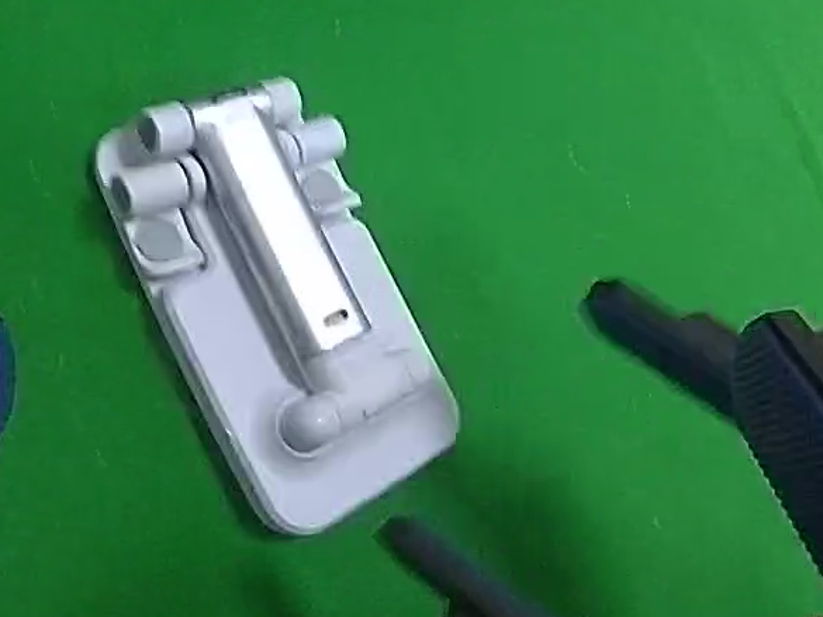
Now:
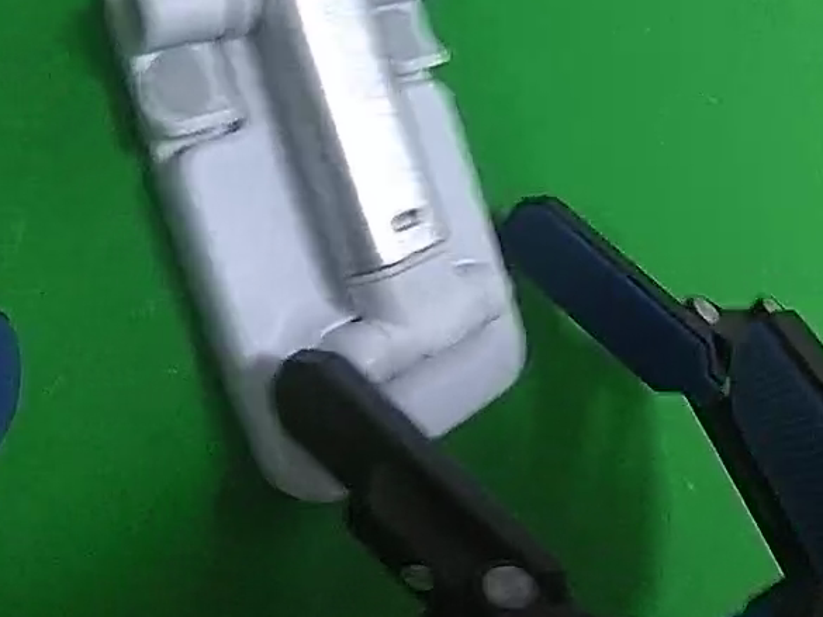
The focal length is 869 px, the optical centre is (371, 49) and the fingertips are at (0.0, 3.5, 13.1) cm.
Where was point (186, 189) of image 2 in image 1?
[173, 312]
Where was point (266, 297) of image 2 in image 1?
[240, 383]
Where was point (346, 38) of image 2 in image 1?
[276, 196]
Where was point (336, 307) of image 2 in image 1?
[294, 385]
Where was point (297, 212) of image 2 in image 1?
[257, 321]
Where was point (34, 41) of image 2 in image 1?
[56, 220]
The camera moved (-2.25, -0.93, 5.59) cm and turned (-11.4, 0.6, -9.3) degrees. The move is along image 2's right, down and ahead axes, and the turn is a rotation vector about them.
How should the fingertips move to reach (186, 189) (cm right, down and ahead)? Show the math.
Match in image 1: (173, 312)
Lens distortion: too large to triangulate
Depth by eye ≈ 13.8 cm
Right of the camera = (x - centre x) · depth / focal length = (186 - 371) · 13.8 / 869 = -2.9 cm
Down from the camera = (y - centre y) · depth / focal length = (189 - 49) · 13.8 / 869 = 2.2 cm
Offset = (right, down, depth) - fingertips = (-2.9, 2.2, 13.8) - (0.0, 3.5, 13.1) = (-2.9, -1.3, 0.7) cm
Between the fingers? maybe
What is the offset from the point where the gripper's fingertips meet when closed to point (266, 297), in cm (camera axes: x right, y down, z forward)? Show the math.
Match in image 1: (240, 383)
Lens distortion: too large to triangulate
Depth by eye ≈ 14.0 cm
Right of the camera = (x - centre x) · depth / focal length = (266 - 371) · 14.0 / 869 = -1.7 cm
Down from the camera = (y - centre y) · depth / focal length = (297 - 49) · 14.0 / 869 = 4.0 cm
Offset = (right, down, depth) - fingertips = (-1.7, 4.0, 14.0) - (0.0, 3.5, 13.1) = (-1.7, 0.5, 0.9) cm
Between the fingers? maybe
